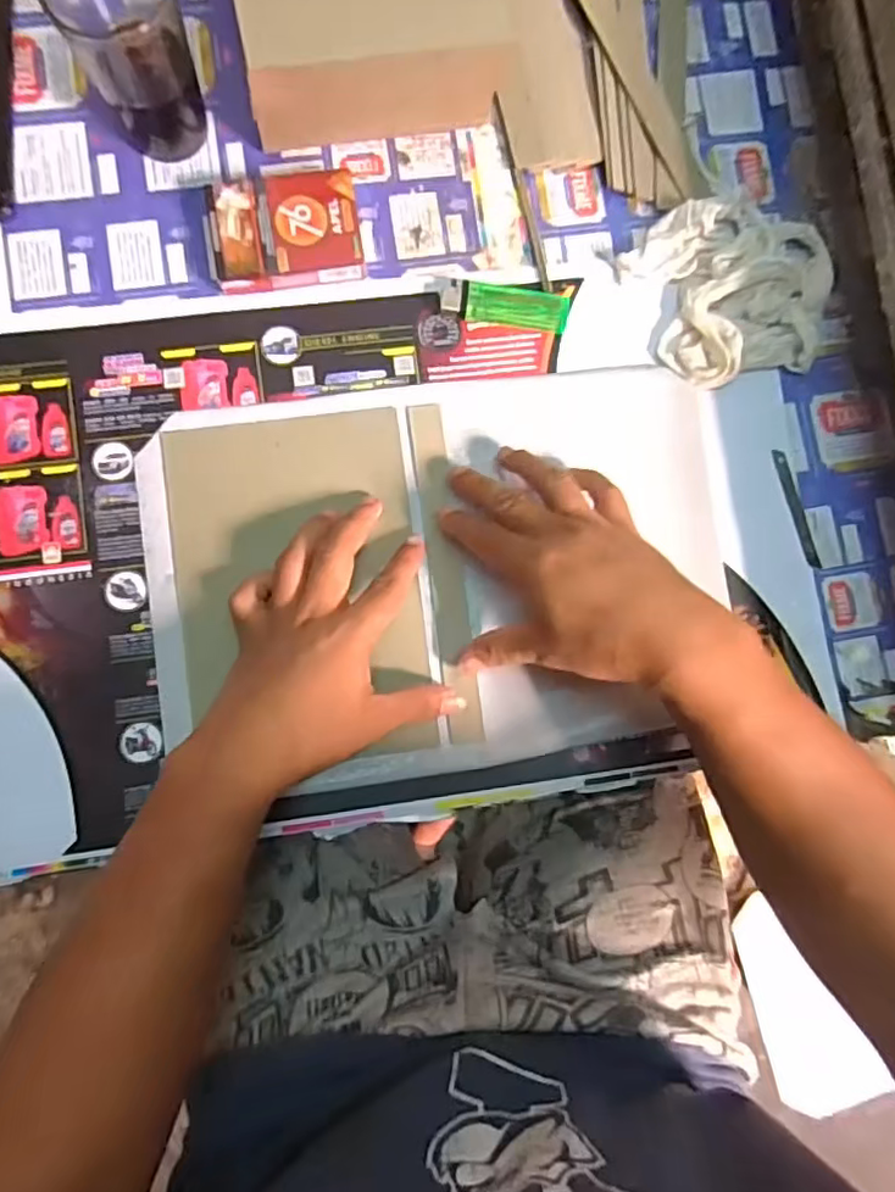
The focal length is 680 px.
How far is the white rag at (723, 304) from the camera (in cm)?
43.4
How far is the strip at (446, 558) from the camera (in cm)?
41.8
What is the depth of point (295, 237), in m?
0.41
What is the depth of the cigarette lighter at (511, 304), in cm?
43.0
